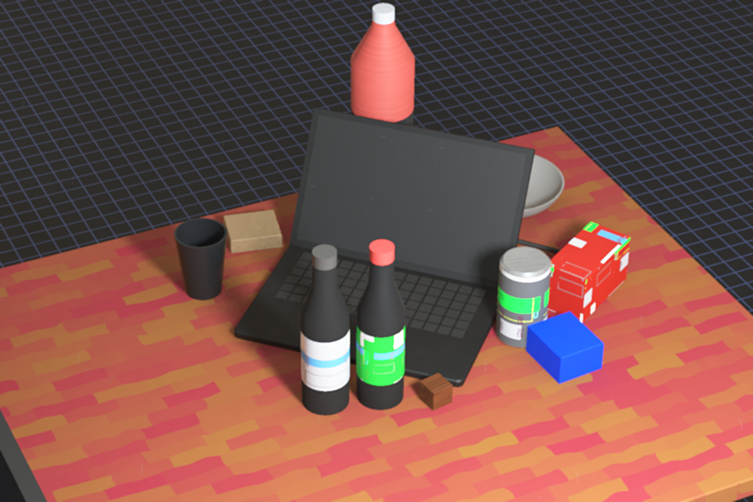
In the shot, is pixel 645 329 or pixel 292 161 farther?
pixel 292 161

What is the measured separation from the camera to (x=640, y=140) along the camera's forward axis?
4508 mm

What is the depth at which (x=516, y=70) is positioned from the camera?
475.0 cm

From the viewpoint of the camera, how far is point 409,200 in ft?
9.178

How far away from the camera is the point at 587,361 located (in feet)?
8.611

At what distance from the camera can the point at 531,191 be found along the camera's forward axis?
2.973m

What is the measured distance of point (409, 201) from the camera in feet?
9.179

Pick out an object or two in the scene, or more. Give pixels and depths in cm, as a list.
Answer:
- can (522, 293): 262.4 cm
- box (587, 271): 269.9 cm

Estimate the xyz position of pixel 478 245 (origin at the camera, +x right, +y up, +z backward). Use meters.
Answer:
(0.138, 0.008, -2.773)

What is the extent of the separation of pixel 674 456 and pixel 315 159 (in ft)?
2.203

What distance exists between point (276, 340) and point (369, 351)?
0.625ft

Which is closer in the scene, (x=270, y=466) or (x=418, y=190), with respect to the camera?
(x=270, y=466)

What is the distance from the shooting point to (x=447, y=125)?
14.932 ft

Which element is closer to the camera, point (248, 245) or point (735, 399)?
point (735, 399)

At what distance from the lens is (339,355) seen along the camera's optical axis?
2.517 meters

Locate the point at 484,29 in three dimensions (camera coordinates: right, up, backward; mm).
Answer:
(259, 532, -4909)

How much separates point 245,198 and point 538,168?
4.662 feet

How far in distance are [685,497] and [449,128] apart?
2.181 meters
